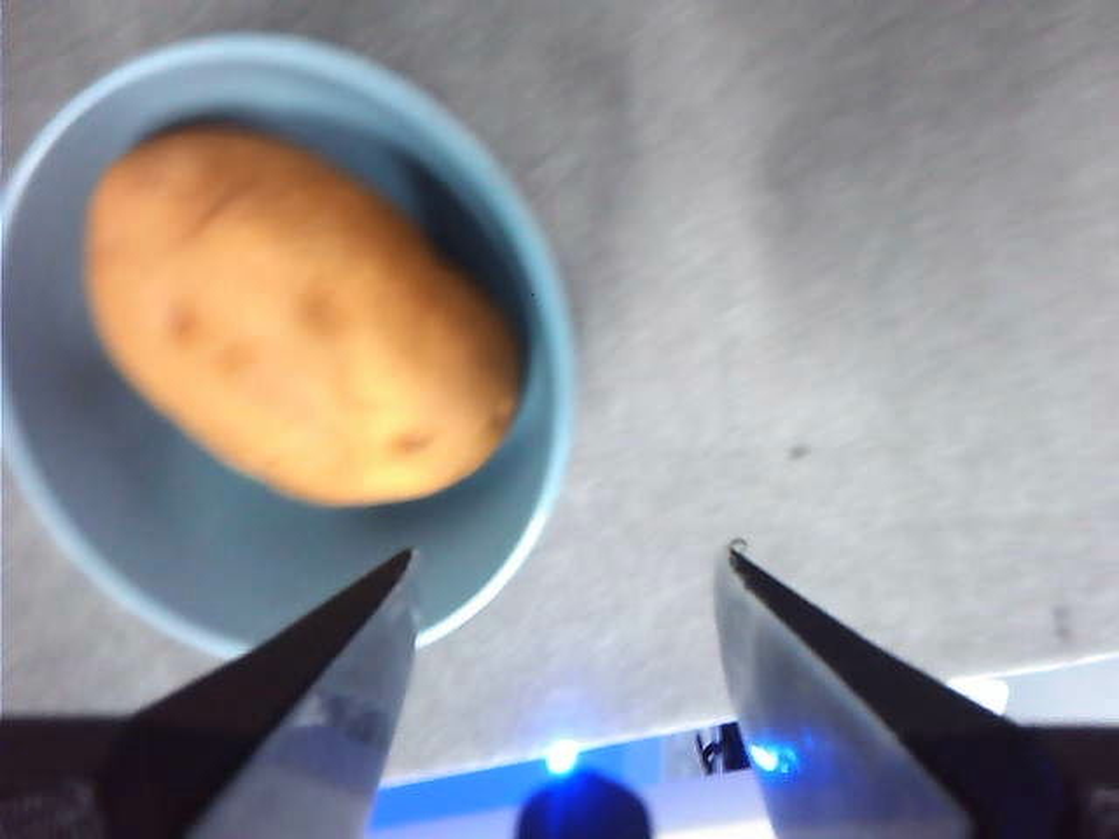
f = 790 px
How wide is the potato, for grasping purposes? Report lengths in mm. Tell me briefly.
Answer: The physical width of the potato comes out to 63 mm.
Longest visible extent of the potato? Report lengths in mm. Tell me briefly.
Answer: The estimate for the length of the potato is 92 mm.
